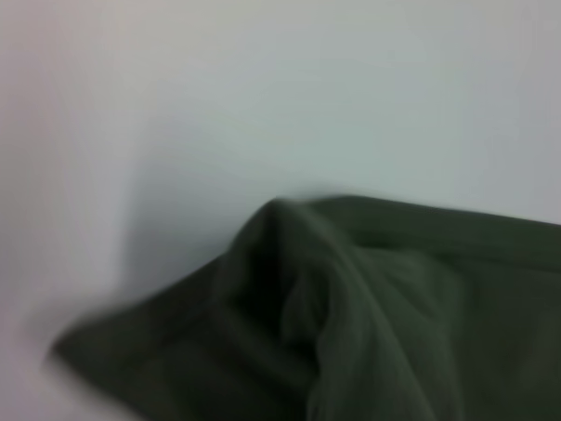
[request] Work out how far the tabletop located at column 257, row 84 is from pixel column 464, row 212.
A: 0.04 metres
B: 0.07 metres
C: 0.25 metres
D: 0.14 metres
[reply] D
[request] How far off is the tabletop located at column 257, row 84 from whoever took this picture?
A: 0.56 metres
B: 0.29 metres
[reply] B
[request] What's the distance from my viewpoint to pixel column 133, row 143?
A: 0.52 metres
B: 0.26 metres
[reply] B
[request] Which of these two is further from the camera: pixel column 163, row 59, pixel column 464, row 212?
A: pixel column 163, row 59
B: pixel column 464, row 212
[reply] B
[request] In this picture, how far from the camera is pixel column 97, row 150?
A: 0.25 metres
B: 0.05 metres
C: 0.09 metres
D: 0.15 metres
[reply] A
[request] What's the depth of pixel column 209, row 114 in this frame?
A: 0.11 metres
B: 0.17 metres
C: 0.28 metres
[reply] C
